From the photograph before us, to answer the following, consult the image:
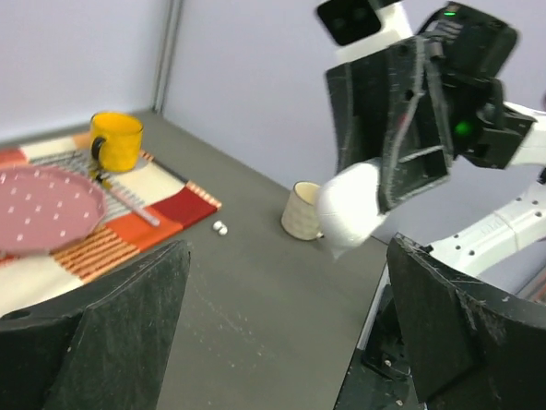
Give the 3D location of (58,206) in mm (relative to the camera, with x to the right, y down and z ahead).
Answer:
(-329, 2, 559)

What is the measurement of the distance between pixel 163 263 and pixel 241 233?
21.59 inches

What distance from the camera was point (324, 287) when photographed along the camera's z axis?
0.623 m

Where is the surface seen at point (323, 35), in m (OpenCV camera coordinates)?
(0.106, -0.358, 0.752)

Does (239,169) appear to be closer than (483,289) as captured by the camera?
No

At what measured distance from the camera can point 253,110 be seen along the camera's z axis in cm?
88.9

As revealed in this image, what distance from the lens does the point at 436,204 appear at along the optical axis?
0.790 meters

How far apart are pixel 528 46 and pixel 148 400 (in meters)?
0.780

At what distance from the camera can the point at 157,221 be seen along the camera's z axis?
0.611 meters

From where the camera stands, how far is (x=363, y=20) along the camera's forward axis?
10.31 inches

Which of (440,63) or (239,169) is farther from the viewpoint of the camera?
(239,169)

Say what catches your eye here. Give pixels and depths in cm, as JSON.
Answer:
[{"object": "case", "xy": [351, 206], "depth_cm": 18.2}, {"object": "beige cup", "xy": [302, 211], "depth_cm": 67.6}]

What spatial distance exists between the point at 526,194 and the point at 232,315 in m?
0.449

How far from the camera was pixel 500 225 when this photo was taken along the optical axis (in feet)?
1.588

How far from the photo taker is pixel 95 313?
8.2 cm

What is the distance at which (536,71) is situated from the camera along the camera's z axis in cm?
62.1

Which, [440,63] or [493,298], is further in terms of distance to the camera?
[440,63]

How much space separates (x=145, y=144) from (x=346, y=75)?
0.647 m
